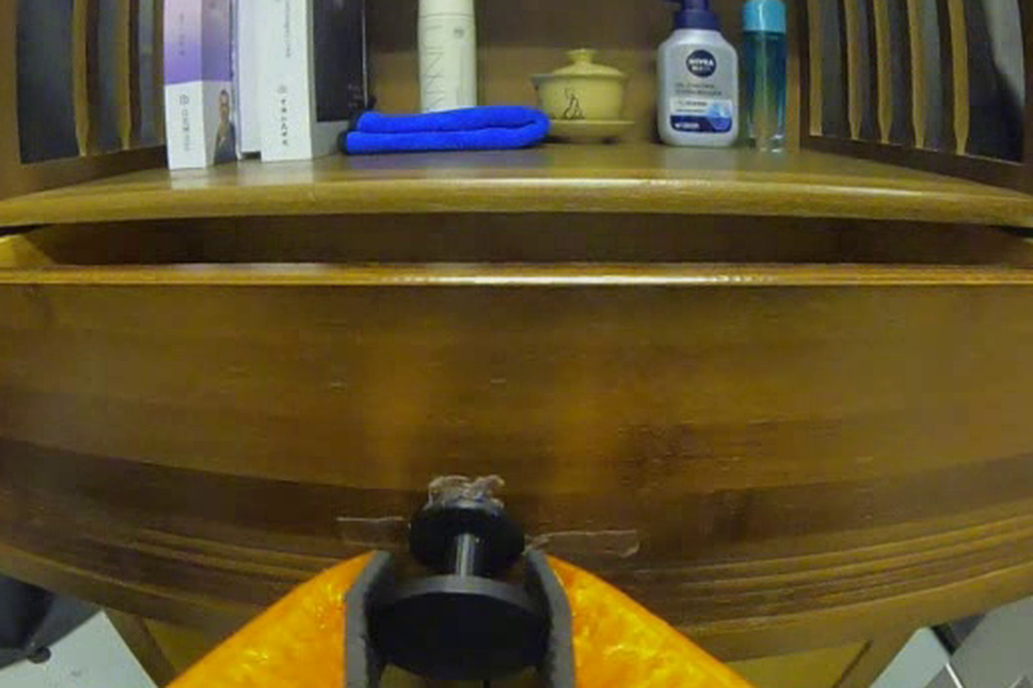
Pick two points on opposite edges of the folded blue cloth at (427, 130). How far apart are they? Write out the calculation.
Actual size ≈ 13.5 cm
Edge pixels: (345, 135), (550, 125)
Size in the image = √((550 − 345)² + (135 − 125)²) = 205 px
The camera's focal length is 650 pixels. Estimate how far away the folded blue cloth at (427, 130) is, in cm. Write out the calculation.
Depth = focal length × actual size / size in the image = 650 × 13.5 / 205 = 42.8 cm
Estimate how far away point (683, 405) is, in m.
0.153
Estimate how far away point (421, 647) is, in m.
0.116
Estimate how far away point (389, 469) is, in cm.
16.2
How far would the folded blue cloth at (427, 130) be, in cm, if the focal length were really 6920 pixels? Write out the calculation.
Depth = focal length × actual size / size in the image = 6920 × 13.5 / 205 = 455.7 cm
